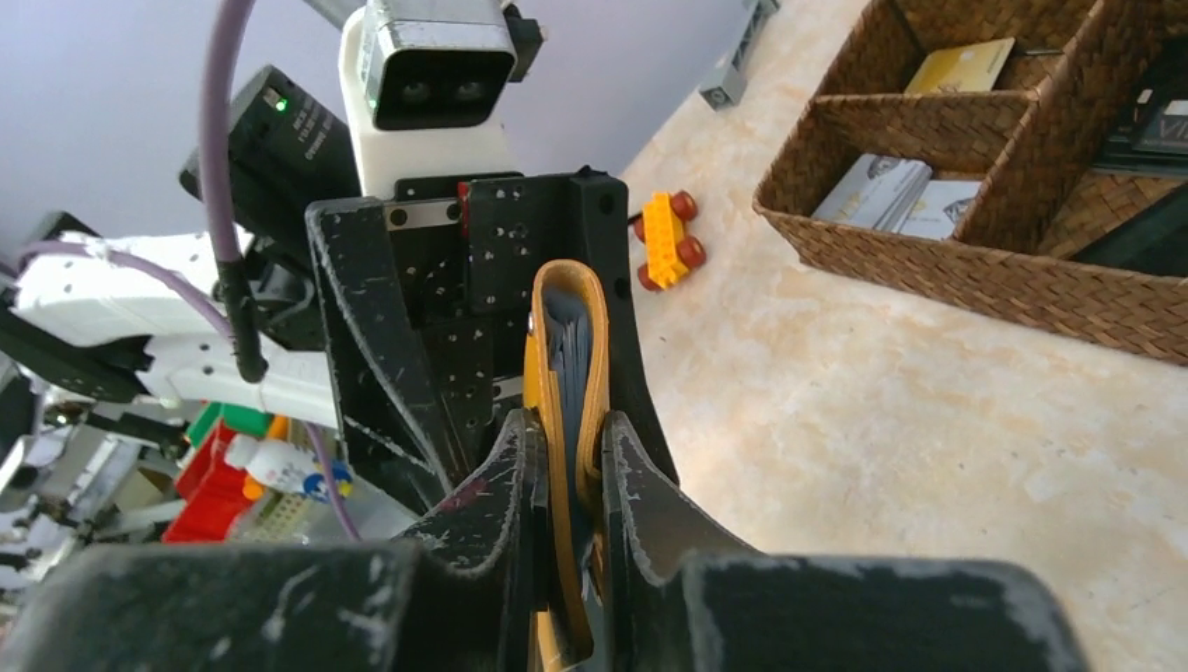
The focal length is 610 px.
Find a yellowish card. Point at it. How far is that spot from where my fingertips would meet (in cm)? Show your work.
Where the fingertips would meet: at (578, 423), depth ≈ 14.9 cm
Yellowish card: at (963, 69), depth ≈ 42.1 cm
Forward = object depth − fingertip depth = 42.1 − 14.9 = 27.2 cm
Right of the fingertips ≈ 26.3 cm
Down from the fingertips ≈ -21.1 cm
Total distance = √(forward² + right² + down²) = √(27.2² + 26.3² + (-21.1)²) = 43.3 cm
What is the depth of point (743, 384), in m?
0.460
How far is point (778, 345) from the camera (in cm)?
45.4
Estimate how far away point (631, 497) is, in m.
0.091
